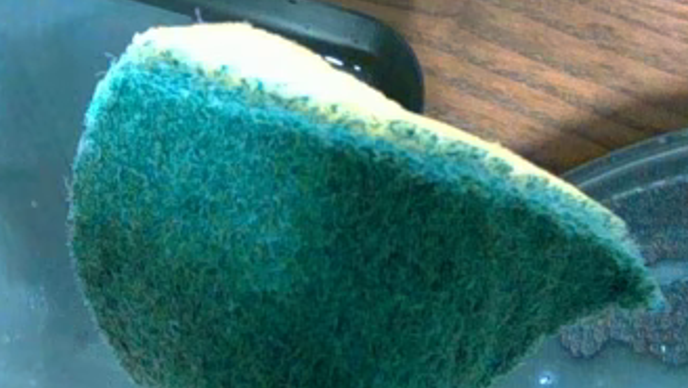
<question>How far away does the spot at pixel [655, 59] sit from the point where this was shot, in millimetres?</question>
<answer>I'd say 258 mm.</answer>
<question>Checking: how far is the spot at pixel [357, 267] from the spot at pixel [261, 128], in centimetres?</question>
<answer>Best guess: 1.6 cm.</answer>
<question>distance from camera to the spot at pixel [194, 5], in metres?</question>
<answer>About 0.242 m from the camera.</answer>
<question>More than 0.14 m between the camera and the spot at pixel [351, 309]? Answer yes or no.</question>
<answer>no</answer>
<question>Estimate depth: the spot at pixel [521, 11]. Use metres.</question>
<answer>About 0.257 m from the camera.</answer>
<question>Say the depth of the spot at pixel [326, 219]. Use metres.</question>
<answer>Estimated at 0.067 m.</answer>
